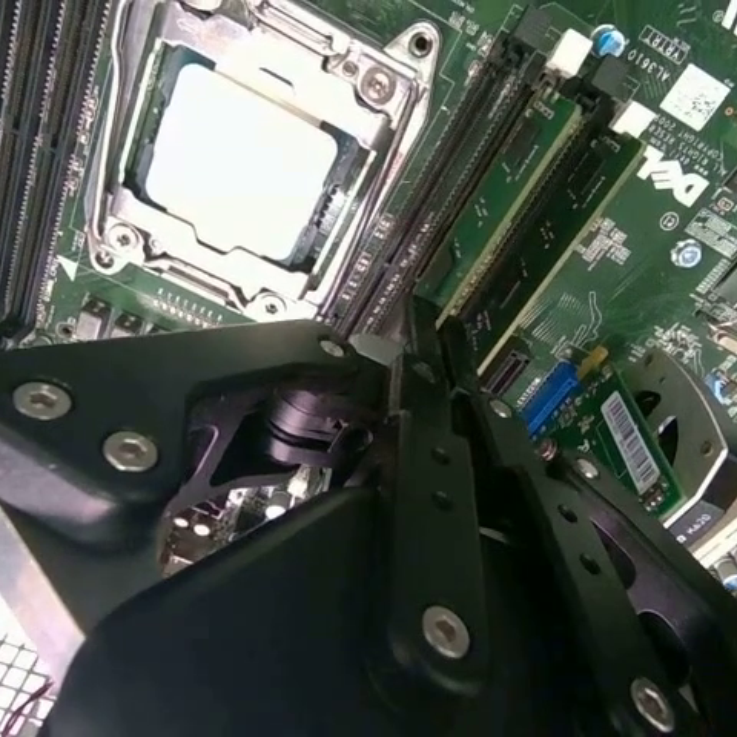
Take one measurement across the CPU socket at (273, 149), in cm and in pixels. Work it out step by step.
True span ~ 7.2 cm
Edge pixels: (126, 104), (390, 186)
Span in the image = sqrt((390 - 126)**2 + (186 - 104)**2) = 276 px
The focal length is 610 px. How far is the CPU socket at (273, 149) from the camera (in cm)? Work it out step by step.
Depth = focal length * true span / span in the image = 610 * 7.2 / 276 = 15.9 cm
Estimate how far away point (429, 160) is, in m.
0.16
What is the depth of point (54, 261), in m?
0.19
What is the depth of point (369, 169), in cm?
16.2
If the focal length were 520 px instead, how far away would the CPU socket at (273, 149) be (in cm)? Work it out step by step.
Depth = focal length * true span / span in the image = 520 * 7.2 / 276 = 13.6 cm
